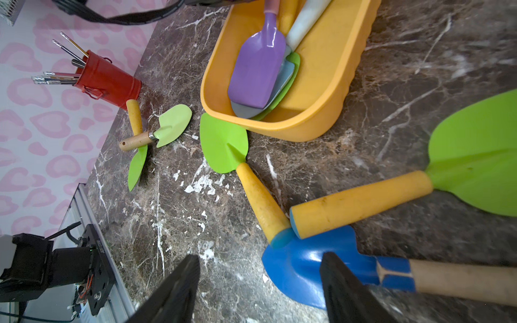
Input: After mirroring the image left-to-right, which would appear higher, the purple shovel located at (261, 54) or the bright green shovel located at (462, 154)?
Output: the purple shovel
Input: If a divider is placed between the bright green shovel located at (462, 154) and the purple shovel located at (261, 54), on which side of it in the image does the purple shovel located at (261, 54) end up, left or right?
Output: left
Input: Would the purple shovel located at (261, 54) need a longer hook than the bright green shovel located at (462, 154) to pull it in to the camera?
Output: yes
Input: If I tell someone standing where the camera is to look left of the purple shovel located at (261, 54) to find the bright green shovel located at (462, 154), is that correct advice?
Output: no
Input: If a grayscale depth render shows close things white and distant things black, which would be blacker, the purple shovel located at (261, 54) or the bright green shovel located at (462, 154)?
Output: the purple shovel
